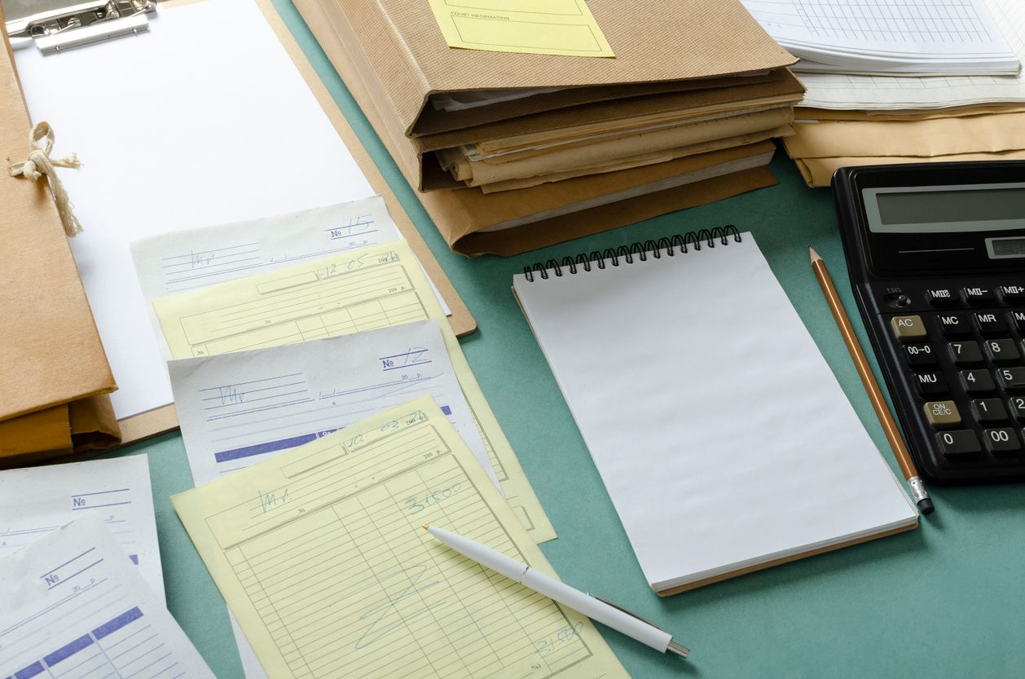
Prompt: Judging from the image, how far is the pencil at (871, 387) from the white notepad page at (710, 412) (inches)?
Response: 3.8 in

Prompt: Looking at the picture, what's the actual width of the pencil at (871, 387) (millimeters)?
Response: 8 mm

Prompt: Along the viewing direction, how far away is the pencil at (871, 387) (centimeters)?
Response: 80.5 cm

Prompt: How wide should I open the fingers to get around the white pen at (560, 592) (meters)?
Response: 0.009 m

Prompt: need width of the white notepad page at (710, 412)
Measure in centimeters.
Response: 16.7 cm

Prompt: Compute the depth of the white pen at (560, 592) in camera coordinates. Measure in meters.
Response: 0.710 m

